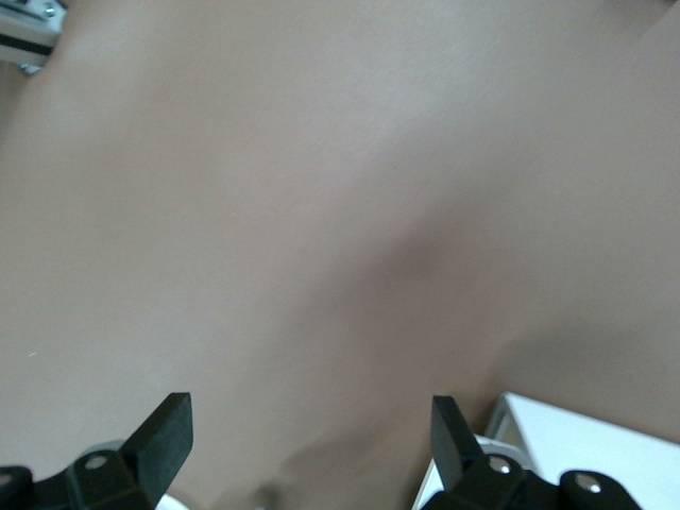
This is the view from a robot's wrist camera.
The z-distance from the camera to the spot at (424, 404) is 44.6 cm.
Between the spot at (485, 339) and the spot at (102, 358), the one lying at greater depth is the spot at (102, 358).
The direct distance between the spot at (424, 404) and the spot at (485, 339) works out to 9.9 cm.
